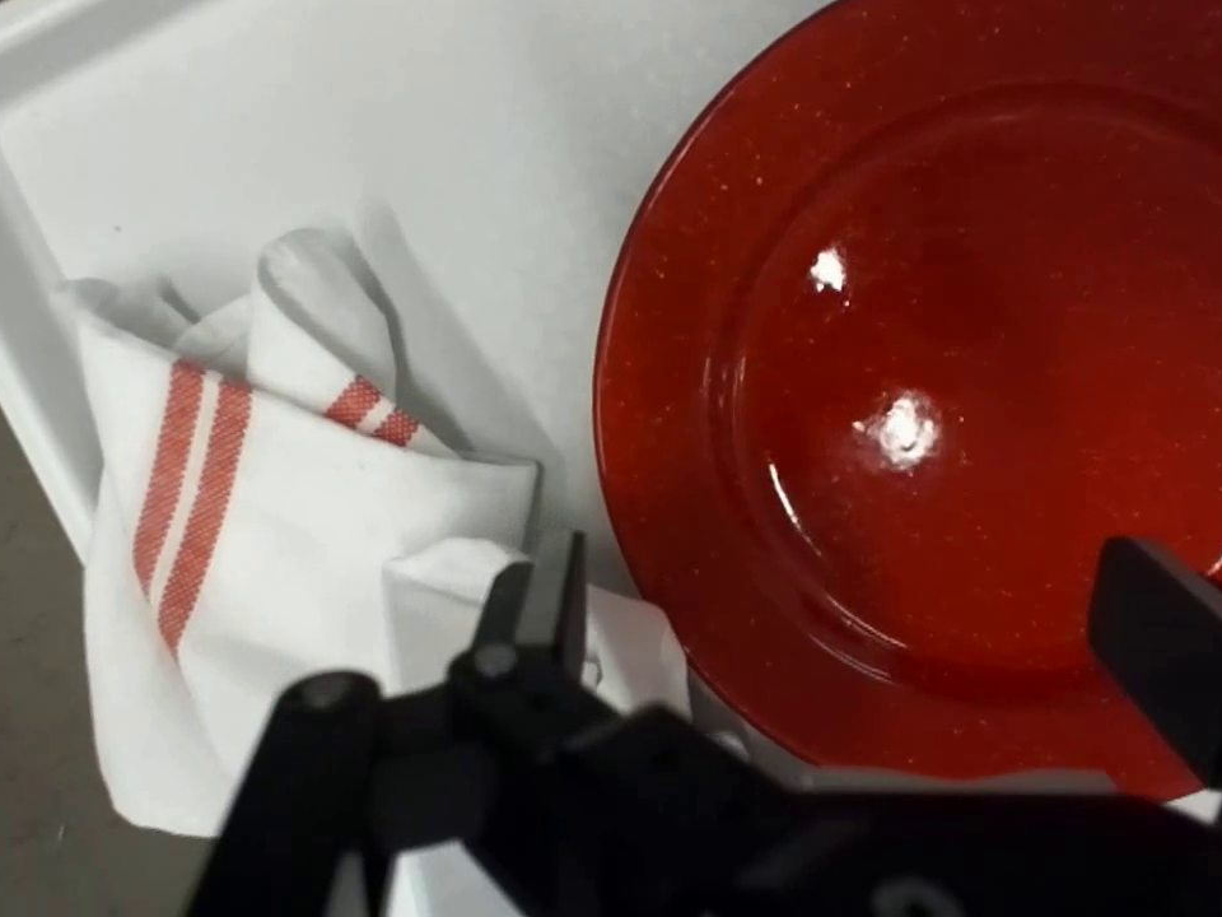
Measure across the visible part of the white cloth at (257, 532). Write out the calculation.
Physical span ≈ 14.4 cm
Edges: (91, 545), (529, 512)
Span in the image = √((529 - 91)² + (545 - 512)²) = 439 px
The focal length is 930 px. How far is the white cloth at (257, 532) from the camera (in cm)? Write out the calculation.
Distance = focal length · physical span / span in the image = 930 · 14.4 / 439 = 30.5 cm
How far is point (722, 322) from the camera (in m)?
0.28
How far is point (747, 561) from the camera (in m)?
0.30
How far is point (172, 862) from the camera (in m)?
1.26
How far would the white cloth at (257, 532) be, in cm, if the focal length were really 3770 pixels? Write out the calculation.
Distance = focal length · physical span / span in the image = 3770 · 14.4 / 439 = 123.7 cm
